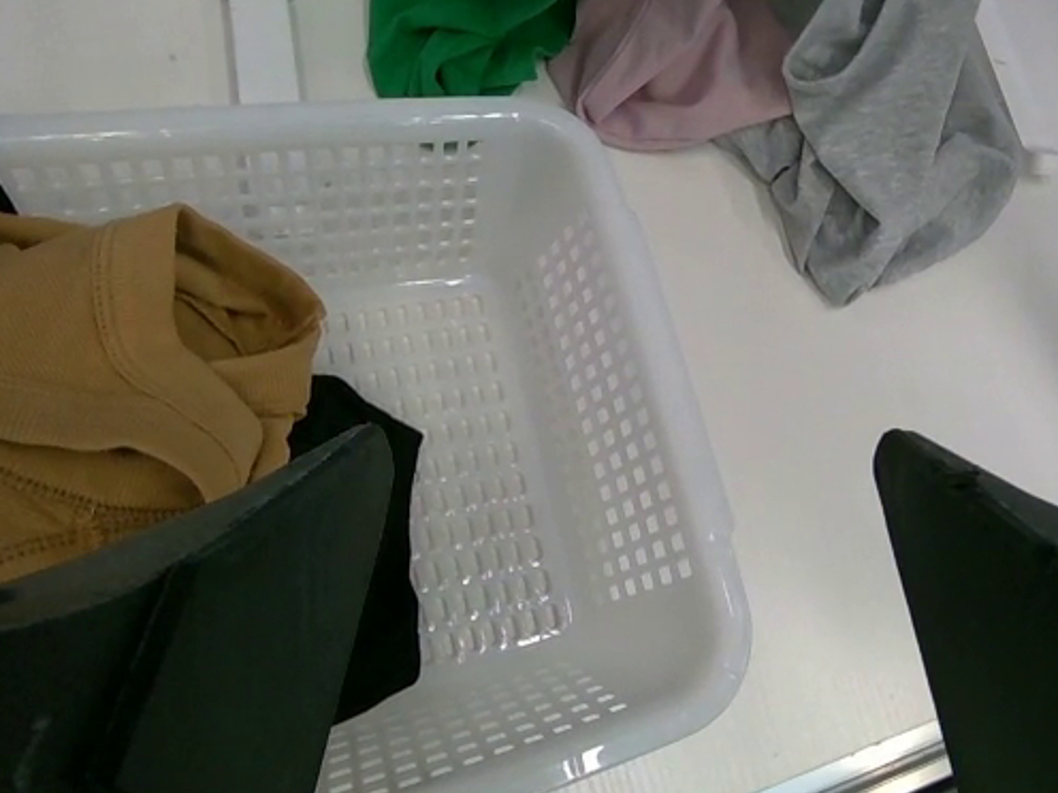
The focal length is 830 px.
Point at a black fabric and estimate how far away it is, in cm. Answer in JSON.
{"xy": [382, 668], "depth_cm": 31.0}
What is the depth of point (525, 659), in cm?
36.7
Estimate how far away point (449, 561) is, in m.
0.375
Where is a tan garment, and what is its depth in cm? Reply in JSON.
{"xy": [141, 348], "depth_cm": 26.2}
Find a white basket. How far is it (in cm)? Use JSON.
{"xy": [463, 233], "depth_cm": 40.3}
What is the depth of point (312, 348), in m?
0.311
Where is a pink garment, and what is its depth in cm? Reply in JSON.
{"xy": [672, 62], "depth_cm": 47.2}
